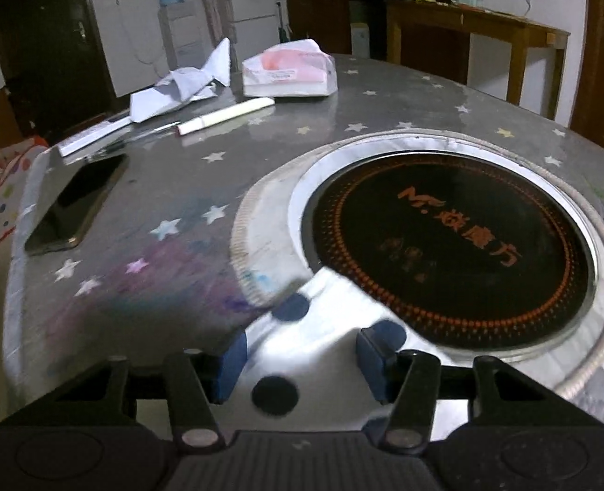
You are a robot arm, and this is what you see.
Comparing how far pixel column 501, row 147 and pixel column 104, row 101 are from the camera, the farther is pixel column 104, row 101.
Measured in 3D, the distance from pixel column 247, row 112 to pixel column 104, row 101 is 325.6 cm.
Pixel column 247, row 112 and pixel column 538, row 260 differ in depth, and the closer of them is pixel column 538, row 260.
Pixel column 491, row 46 has a depth from the camera of 170.4 cm.
Along the camera's viewing axis, pixel column 551, row 151 is 32.8 cm out.
The distance from pixel column 59, row 82 to pixel column 491, row 46 is 360.1 cm.
